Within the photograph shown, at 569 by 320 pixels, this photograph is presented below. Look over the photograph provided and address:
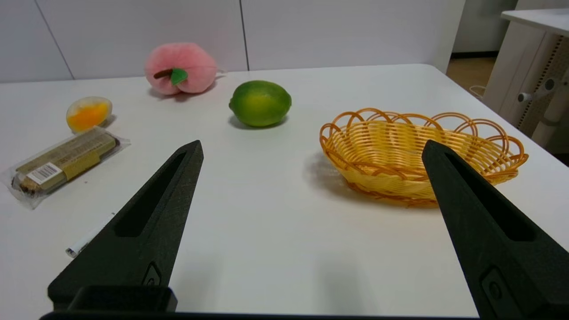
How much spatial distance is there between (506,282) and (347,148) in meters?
0.247

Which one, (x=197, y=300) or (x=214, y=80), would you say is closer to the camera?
(x=197, y=300)

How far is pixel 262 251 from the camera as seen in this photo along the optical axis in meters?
0.253

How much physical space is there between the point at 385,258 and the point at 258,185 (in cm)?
15.2

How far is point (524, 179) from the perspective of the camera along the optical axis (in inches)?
12.30

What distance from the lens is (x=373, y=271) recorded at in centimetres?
23.1

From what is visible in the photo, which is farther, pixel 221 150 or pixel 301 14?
pixel 301 14

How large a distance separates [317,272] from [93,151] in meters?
0.316

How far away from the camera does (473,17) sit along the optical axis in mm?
2442

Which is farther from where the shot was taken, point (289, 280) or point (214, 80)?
point (214, 80)

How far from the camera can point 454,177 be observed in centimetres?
9.4

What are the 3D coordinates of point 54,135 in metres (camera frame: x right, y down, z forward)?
(-0.369, -0.042, 0.453)

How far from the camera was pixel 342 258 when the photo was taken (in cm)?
24.2

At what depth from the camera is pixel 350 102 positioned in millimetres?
477

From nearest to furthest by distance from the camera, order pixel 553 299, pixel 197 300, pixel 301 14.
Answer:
1. pixel 553 299
2. pixel 197 300
3. pixel 301 14

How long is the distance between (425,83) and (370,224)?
378 millimetres

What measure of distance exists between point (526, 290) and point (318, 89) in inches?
19.35

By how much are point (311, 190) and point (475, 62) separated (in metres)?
2.813

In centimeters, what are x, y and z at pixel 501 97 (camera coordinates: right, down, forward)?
(100.2, -30.1, 133.7)

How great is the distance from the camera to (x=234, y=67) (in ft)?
2.111

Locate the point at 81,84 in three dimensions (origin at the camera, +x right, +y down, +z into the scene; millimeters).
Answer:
(-449, -169, 625)

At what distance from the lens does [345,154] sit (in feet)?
1.009

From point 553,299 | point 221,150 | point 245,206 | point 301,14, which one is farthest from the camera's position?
point 301,14
